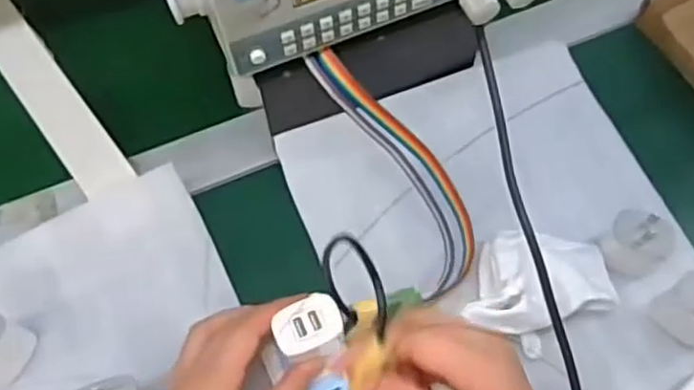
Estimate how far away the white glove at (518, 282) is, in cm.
48.1
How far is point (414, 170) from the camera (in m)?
0.48
